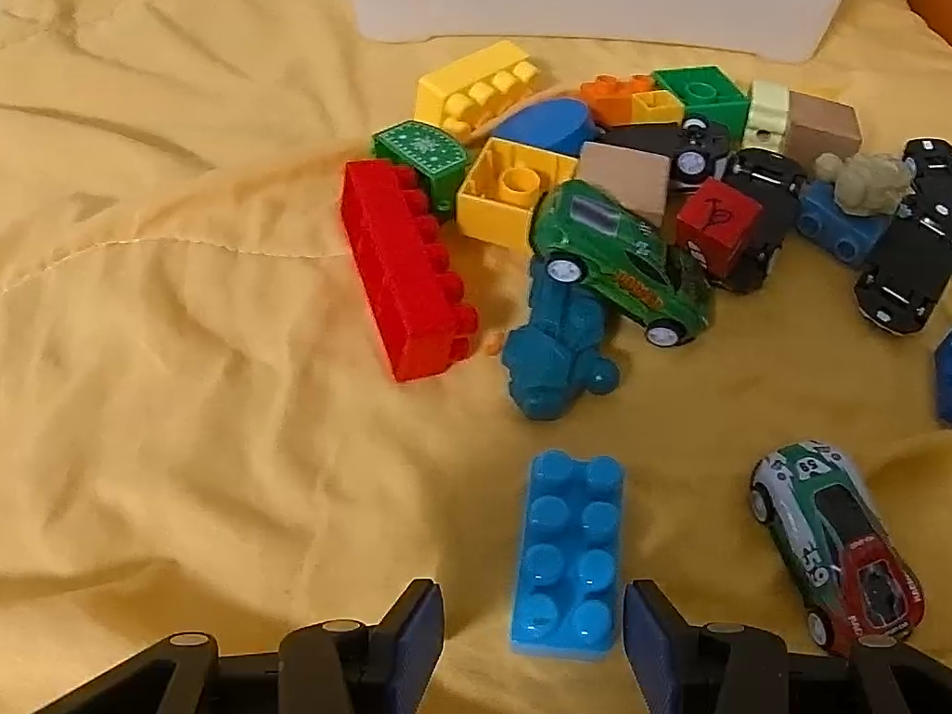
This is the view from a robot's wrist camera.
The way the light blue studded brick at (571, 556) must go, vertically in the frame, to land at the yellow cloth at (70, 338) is up.
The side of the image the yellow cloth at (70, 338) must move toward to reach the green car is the right.
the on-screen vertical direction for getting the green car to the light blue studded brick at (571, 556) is down
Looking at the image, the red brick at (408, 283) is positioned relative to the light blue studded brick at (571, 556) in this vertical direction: up.
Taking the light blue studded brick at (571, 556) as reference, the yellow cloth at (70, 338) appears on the left side in the photo.
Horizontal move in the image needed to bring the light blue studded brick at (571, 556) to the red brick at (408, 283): left.
